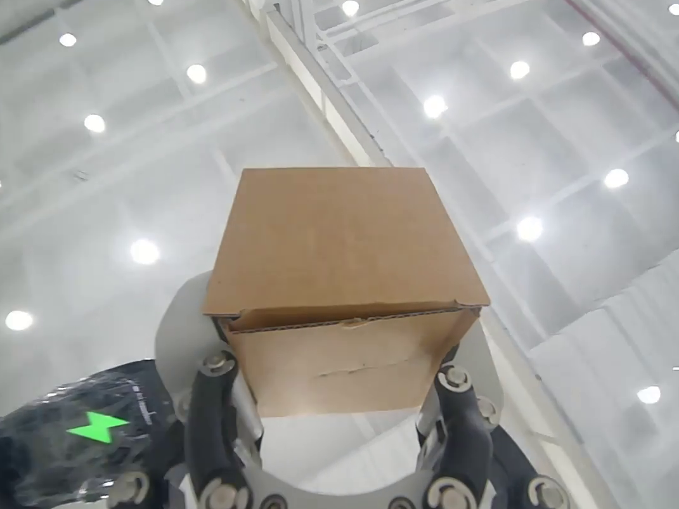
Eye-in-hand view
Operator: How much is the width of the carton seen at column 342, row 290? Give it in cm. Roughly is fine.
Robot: 8
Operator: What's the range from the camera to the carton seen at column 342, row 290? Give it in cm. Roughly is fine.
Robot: 8
